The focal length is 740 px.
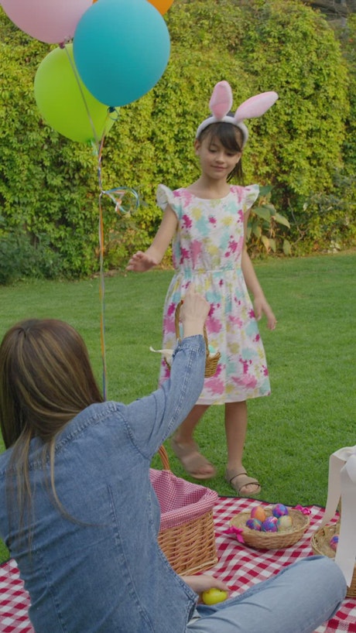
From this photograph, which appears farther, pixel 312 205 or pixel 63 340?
pixel 312 205

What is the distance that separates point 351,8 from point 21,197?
902 cm

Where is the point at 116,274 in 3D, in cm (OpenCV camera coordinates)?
(-72, -49, 866)

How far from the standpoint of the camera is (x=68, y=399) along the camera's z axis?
5.11 feet

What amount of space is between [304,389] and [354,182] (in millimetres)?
6716

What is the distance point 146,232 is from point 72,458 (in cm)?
742

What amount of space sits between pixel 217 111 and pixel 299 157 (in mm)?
7112

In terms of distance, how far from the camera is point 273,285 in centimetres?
761

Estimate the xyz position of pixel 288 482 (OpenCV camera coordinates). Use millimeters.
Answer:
(469, 707, 3162)

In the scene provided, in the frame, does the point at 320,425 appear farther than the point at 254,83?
No

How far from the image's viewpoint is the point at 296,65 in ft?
32.0

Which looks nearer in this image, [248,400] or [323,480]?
[323,480]

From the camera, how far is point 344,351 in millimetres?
5098

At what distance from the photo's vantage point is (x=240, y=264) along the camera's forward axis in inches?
130

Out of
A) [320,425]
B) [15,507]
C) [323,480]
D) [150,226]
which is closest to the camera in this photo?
[15,507]

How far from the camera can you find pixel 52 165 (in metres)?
8.06

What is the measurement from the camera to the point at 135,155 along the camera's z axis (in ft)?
27.8

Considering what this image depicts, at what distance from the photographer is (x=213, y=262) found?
3.18 m

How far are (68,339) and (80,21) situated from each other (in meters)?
1.50

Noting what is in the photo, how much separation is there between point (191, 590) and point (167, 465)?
89cm

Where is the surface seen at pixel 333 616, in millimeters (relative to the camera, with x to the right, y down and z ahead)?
(422, 816, 2021)

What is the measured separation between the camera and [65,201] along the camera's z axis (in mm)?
8141

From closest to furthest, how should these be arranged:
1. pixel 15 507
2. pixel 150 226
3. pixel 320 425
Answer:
pixel 15 507, pixel 320 425, pixel 150 226
